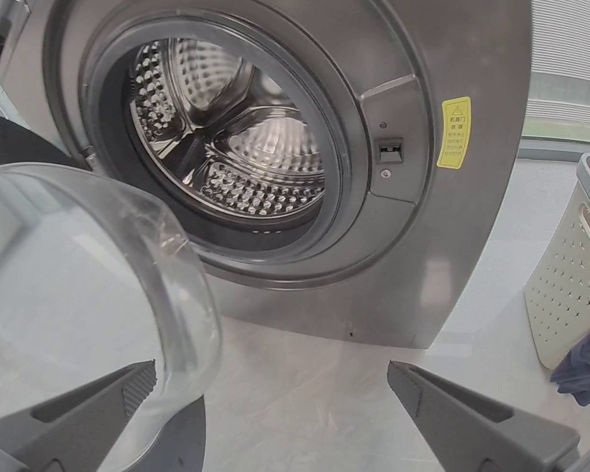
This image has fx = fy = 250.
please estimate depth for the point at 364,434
15.6 inches
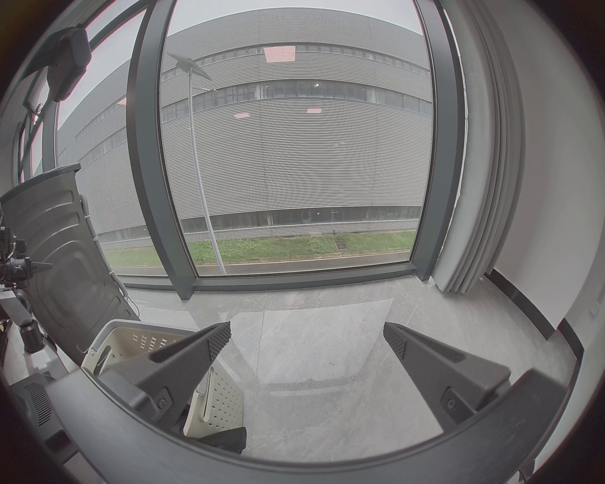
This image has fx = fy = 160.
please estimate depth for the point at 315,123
25.0 inches
